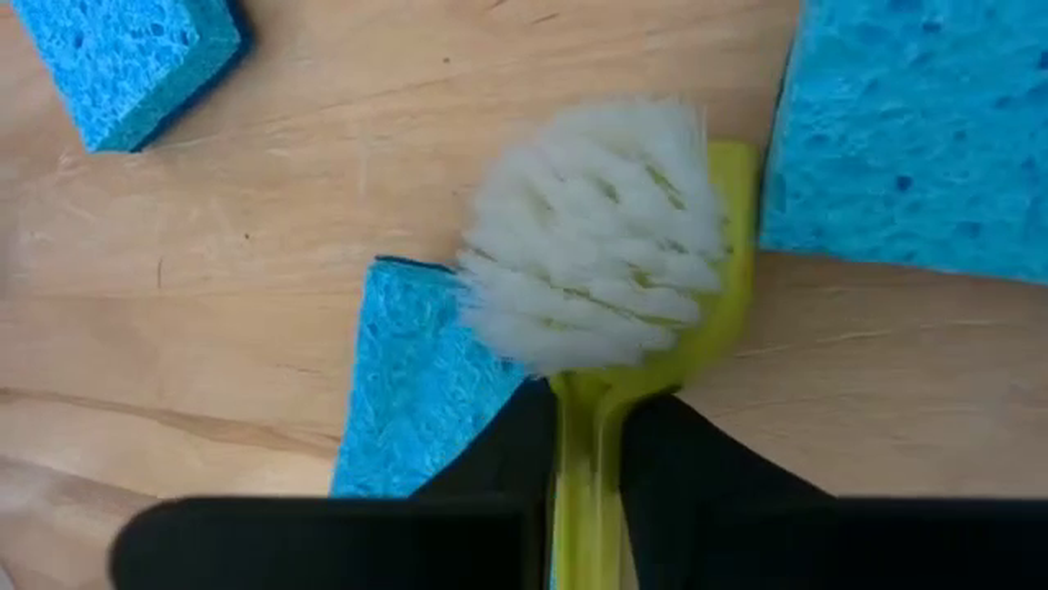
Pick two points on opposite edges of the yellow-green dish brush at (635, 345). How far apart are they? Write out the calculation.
Actual size: about 4.3 cm
Endpoints: (481, 338), (725, 350)
Size in pixels = sqrt((725 - 481)^2 + (350 - 338)^2) = 244 px
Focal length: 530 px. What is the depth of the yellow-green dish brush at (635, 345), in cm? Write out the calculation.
Depth = focal length * actual size / size in pixels = 530 * 4.3 / 244 = 9.3 cm
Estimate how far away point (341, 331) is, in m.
0.149
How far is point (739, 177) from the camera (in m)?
0.085
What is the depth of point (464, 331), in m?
0.108
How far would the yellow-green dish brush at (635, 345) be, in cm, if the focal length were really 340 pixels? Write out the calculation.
Depth = focal length * actual size / size in pixels = 340 * 4.3 / 244 = 6.0 cm
